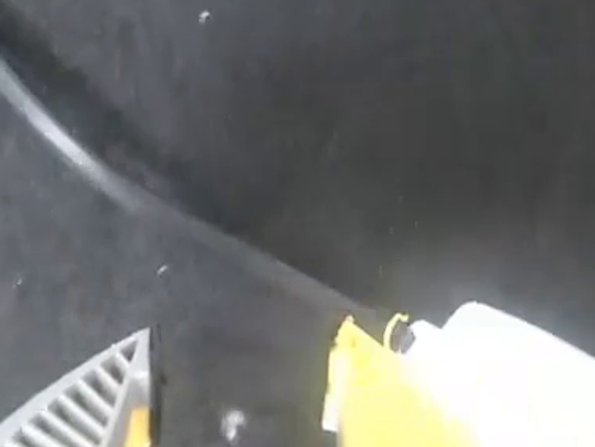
**From this vantage point, how far off is the socket at x=554, y=400?
[A] 6.0 inches [B] 10.3 inches**
A

**Camera-to-point x=27, y=264 range?
[A] 8.8 inches [B] 2.3 inches [C] 3.6 inches [D] 5.6 inches**
D

**Under 3.6 inches from the camera, point x=557, y=142?
[A] Yes [B] No**
B

**Is the distance from the camera to point x=363, y=435 smaller than the distance from the camera to point x=292, y=207?
[A] Yes [B] No**
A

**Depth of point x=196, y=212 from the viewer?
[A] 1.6 inches [B] 2.4 inches [C] 3.7 inches [D] 5.6 inches**
D

**Which one is farther, camera-wise: point x=198, y=346 or point x=436, y=26?
[A] point x=198, y=346 [B] point x=436, y=26**
A

